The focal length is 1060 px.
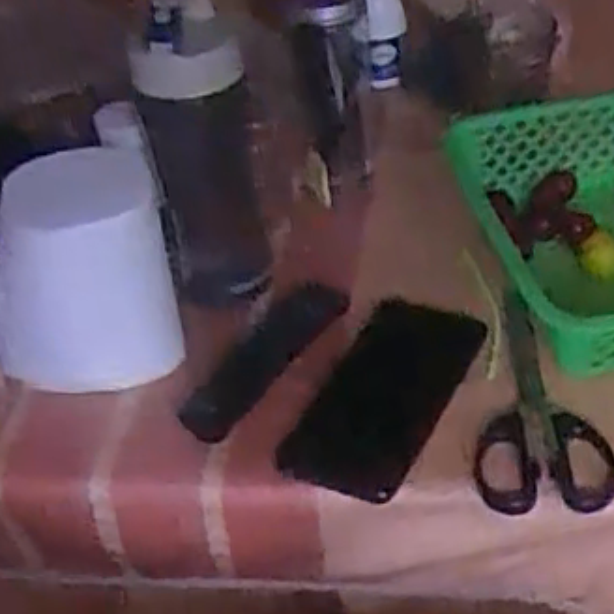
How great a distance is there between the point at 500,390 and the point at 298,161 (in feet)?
0.782

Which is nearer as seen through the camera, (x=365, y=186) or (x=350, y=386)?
(x=350, y=386)

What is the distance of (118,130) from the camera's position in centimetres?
72.5

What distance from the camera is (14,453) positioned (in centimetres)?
65.7

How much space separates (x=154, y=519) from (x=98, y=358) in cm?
11.2

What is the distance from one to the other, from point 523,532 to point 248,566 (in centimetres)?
17.0

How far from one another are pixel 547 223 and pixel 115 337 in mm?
318

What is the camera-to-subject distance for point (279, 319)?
721 millimetres

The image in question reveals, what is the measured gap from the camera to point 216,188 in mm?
804

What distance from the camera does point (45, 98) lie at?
822mm

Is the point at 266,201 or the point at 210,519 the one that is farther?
the point at 266,201

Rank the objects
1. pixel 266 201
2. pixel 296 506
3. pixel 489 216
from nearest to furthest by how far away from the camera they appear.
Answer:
pixel 296 506, pixel 489 216, pixel 266 201

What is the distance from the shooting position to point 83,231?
2.028ft

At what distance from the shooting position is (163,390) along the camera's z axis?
2.225ft

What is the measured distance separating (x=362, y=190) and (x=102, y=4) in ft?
0.865

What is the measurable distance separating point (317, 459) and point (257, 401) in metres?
0.059

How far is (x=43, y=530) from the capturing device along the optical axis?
65.5 cm

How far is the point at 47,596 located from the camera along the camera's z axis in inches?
28.22

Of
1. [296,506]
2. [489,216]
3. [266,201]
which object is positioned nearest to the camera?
[296,506]

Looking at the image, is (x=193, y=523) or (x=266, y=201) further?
(x=266, y=201)

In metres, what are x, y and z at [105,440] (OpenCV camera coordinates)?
(-0.123, 0.083, 0.659)

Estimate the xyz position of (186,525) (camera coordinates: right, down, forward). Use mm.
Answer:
(-71, 128, 622)

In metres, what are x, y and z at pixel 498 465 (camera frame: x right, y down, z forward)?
(0.110, 0.091, 0.600)
